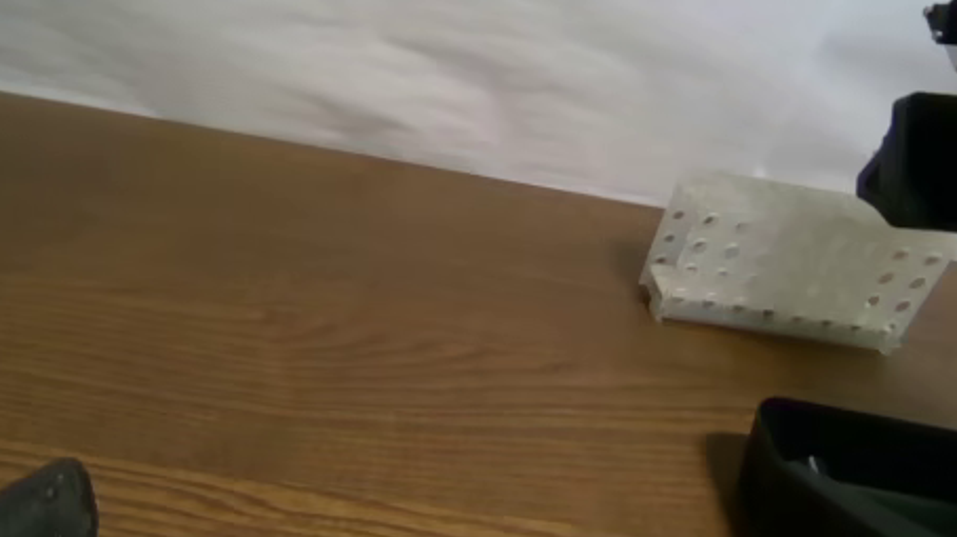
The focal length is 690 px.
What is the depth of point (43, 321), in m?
0.377
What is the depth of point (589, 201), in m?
0.634
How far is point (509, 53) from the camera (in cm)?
58.9
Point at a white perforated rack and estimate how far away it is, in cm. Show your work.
Pixel: (780, 260)
Edge pixels: (653, 241), (935, 283)
Size in the image = √((935 − 653)² + (283 − 241)²) = 285 px
True size ≈ 19.1 cm
Depth = focal length × true size ÷ size in the image = 690 × 19.1 ÷ 285 = 46.2 cm
